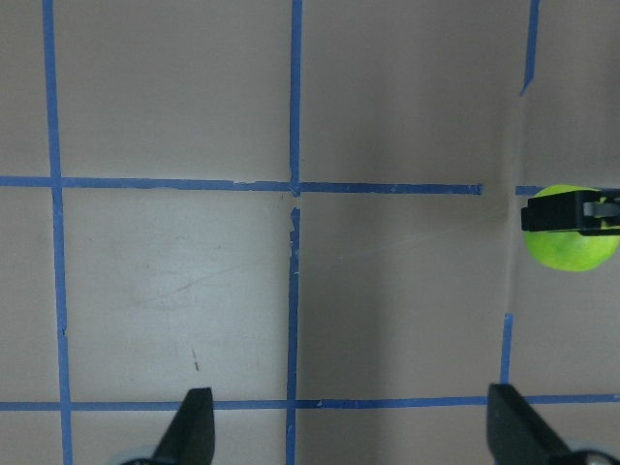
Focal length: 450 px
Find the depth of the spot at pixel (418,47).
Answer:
Estimated at 45.4 cm.
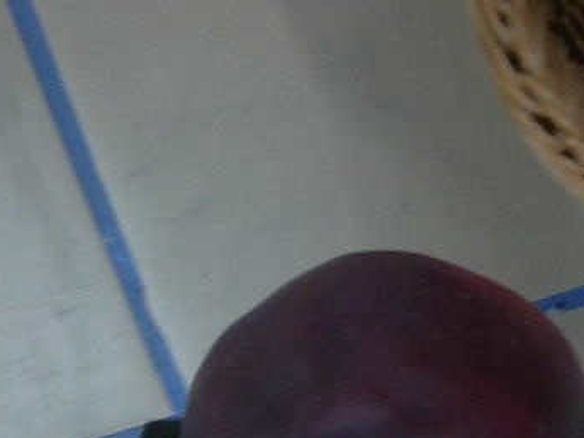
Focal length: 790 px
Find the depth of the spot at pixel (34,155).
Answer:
Estimated at 33.6 cm.
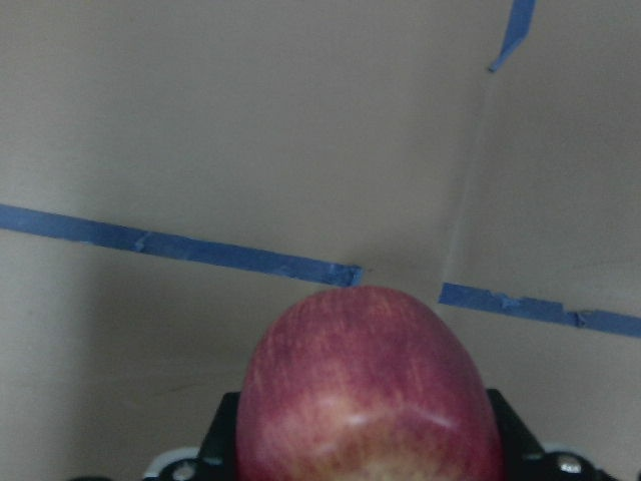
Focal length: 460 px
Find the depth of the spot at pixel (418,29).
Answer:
Estimated at 19.4 cm.
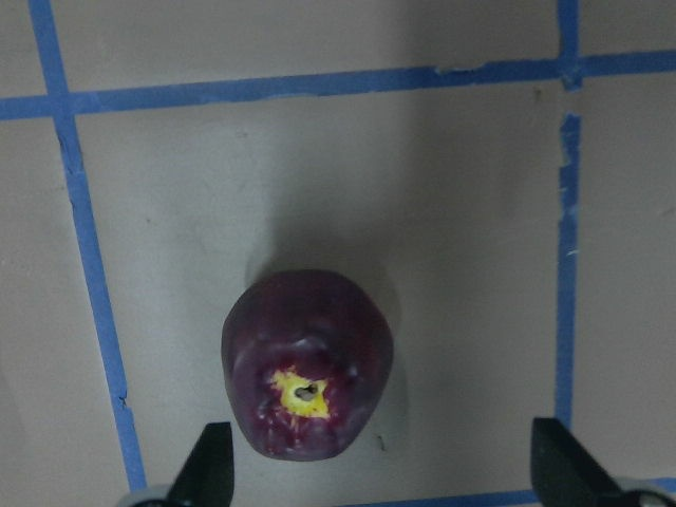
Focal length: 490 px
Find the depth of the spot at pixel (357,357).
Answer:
Estimated at 18.9 cm.
